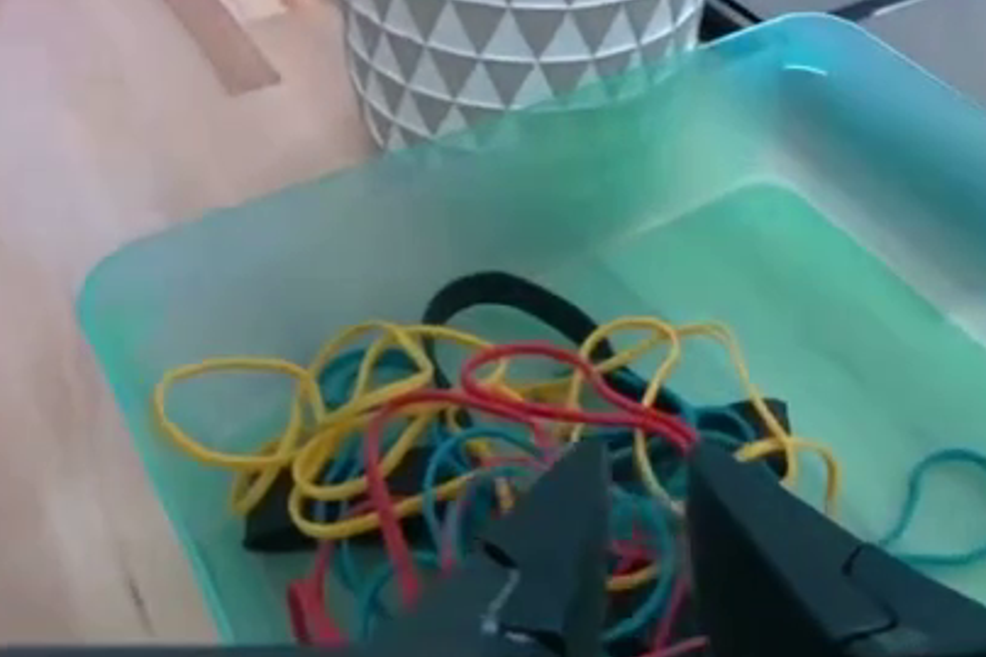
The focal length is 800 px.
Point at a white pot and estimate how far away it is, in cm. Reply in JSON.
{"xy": [508, 8], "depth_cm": 22.6}
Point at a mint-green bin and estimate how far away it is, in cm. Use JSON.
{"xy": [774, 191], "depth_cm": 31.8}
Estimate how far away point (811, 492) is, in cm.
23.3
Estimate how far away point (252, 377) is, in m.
0.234
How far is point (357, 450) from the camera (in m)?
0.202
